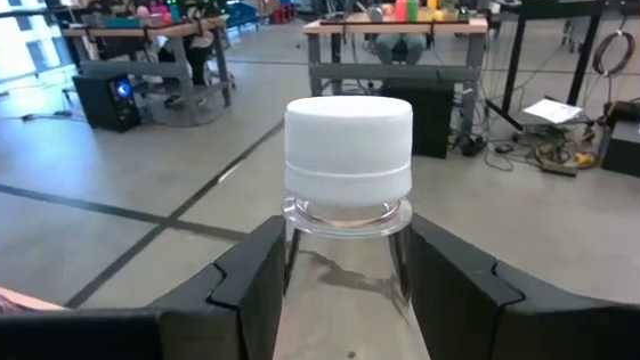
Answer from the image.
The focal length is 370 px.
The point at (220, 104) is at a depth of 3.70 m.
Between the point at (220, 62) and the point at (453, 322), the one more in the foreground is the point at (453, 322).
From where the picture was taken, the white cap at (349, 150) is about 0.10 m away.
